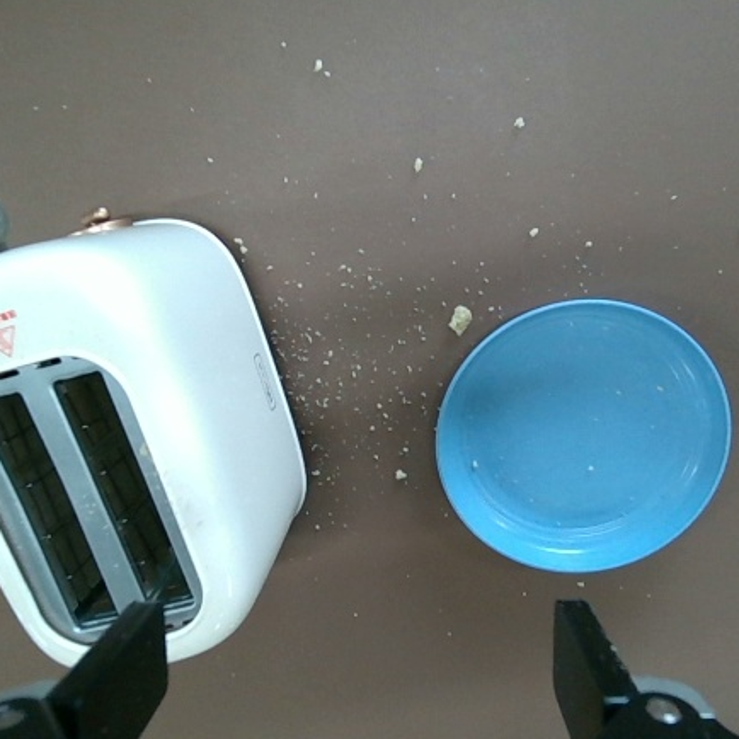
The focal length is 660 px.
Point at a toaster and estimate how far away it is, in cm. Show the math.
Pixel: (89, 375)
Endpoints: (41, 243), (198, 652)
Size in the image = √((198 - 41)² + (652 - 243)²) = 438 px
Real size ≈ 21.2 cm
Distance = focal length × real size / size in the image = 660 × 21.2 / 438 = 31.9 cm
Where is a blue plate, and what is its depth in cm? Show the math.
Pixel: (586, 424)
Endpoints: (436, 436), (729, 436)
Size in the image = 729 - 436 = 293 px
Real size ≈ 19.7 cm
Distance = focal length × real size / size in the image = 660 × 19.7 / 293 = 44.4 cm
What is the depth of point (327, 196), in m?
0.430
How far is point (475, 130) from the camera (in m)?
0.416
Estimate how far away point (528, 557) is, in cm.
47.1
